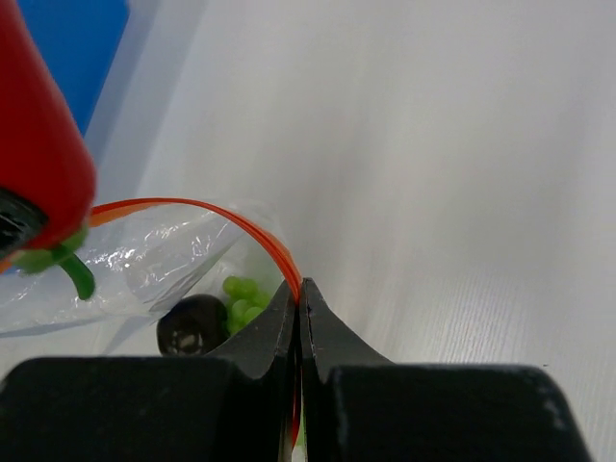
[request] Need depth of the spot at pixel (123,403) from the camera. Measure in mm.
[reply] Its depth is about 31 millimetres.
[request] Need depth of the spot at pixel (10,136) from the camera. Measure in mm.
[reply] Its depth is about 76 millimetres.
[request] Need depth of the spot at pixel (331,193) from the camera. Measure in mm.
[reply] Its depth is about 351 millimetres.
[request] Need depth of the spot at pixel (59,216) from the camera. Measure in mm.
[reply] Its depth is about 86 millimetres.
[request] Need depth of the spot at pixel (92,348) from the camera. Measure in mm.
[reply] Its depth is about 380 millimetres.
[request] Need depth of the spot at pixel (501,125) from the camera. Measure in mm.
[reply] Its depth is about 326 millimetres.
